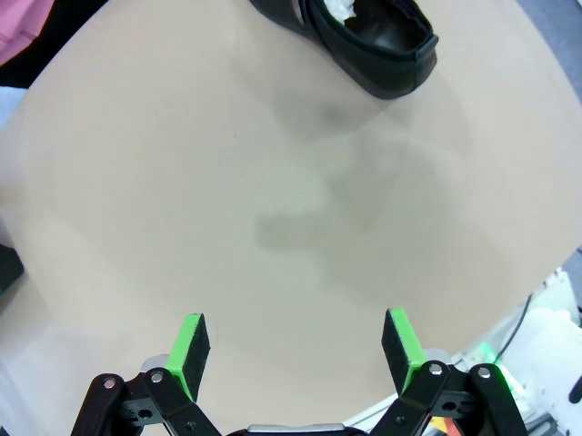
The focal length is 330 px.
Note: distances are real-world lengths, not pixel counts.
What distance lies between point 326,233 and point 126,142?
0.235 m

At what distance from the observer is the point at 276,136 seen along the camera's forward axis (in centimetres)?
31.1

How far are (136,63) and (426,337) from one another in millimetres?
442

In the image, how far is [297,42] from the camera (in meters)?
0.295

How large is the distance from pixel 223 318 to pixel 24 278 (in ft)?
1.021

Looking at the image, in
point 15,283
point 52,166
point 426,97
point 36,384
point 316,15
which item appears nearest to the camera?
point 316,15

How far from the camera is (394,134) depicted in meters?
0.302

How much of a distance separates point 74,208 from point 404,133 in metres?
0.379

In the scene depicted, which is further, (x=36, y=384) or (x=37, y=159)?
(x=36, y=384)

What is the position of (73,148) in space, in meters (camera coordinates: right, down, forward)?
(-0.260, -0.092, 0.326)

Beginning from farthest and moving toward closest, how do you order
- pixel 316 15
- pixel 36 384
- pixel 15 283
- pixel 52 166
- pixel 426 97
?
pixel 36 384 > pixel 15 283 > pixel 52 166 > pixel 426 97 > pixel 316 15

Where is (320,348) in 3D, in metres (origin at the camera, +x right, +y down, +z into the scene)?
(0.032, 0.133, 0.338)

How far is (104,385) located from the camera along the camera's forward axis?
83mm

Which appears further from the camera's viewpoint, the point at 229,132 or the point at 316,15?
the point at 229,132

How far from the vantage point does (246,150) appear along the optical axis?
0.314m

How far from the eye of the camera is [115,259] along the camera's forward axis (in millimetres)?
340

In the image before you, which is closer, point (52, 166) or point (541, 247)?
point (541, 247)

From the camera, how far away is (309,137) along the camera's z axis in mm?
309

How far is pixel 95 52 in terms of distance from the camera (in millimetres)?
308

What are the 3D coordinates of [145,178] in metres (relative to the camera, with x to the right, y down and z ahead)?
(-0.155, -0.050, 0.325)

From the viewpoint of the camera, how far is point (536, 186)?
29.7 centimetres

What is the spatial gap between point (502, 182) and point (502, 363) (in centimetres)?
32.8

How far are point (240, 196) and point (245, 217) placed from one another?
2.1 cm
